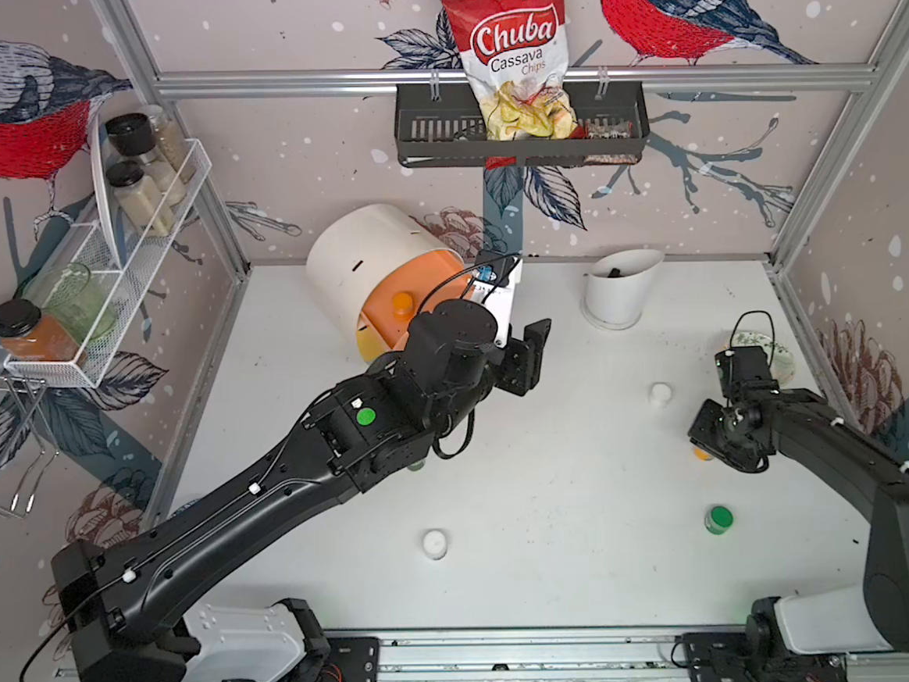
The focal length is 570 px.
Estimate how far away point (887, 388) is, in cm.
95.9
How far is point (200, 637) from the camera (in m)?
0.48
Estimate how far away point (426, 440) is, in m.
0.47
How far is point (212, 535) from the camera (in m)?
0.41
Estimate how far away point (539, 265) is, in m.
1.23
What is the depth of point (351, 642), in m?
0.76
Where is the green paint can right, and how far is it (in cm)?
(719, 519), 84.2 cm
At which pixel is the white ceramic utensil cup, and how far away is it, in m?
(615, 285), 1.054 m
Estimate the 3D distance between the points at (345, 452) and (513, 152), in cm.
59.9
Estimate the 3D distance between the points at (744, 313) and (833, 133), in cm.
51.0
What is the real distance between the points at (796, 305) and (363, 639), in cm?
104.3
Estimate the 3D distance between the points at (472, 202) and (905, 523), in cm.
90.1
